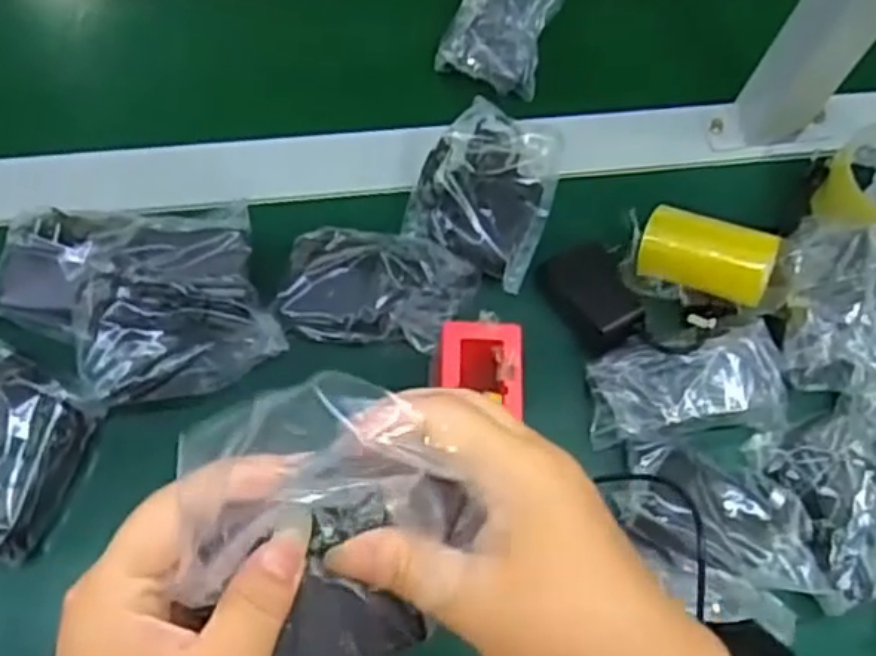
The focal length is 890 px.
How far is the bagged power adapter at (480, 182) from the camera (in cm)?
63.9
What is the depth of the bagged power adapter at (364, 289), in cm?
60.0
